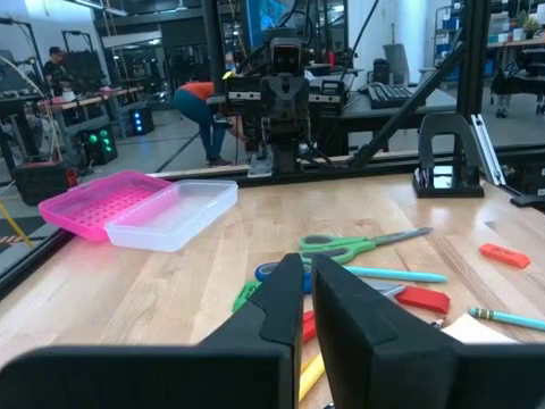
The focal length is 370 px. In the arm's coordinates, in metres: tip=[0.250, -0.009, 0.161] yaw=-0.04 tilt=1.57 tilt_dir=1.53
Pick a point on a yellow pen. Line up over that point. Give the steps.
Yellow pen: at (312, 373)
Where the gripper would land: below the image
Error right in the image ≈ 0.004 m
Error up in the image ≈ 0.125 m
Image right, in the arm's axes = (cos(yaw), sin(yaw)) = (cos(-0.04), sin(-0.04)) = (0.999, -0.040)
Image up, in the arm's axes = (-sin(yaw), cos(yaw)) = (0.040, 0.999)
Move = error right × image right + error up × image up = 0.004 × (0.999, -0.040) + 0.125 × (0.040, 0.999) = (0.009, 0.125) m
Goal = tip + move = (0.250, -0.009) + (0.009, 0.125) = (0.259, 0.116) m
Distance to move = √(0.009² + 0.125²) = 0.125 m
Lined up already (within 0.02 m)? 0.125 ≥ 0.02, so no
